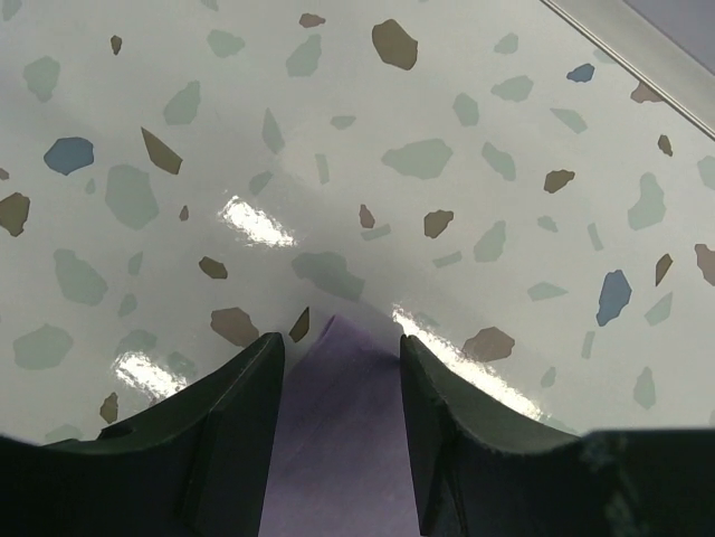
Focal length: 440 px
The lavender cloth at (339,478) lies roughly 5.0cm from the fingertips.
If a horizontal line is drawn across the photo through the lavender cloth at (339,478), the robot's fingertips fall above it.
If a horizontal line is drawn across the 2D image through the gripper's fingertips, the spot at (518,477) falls below it.
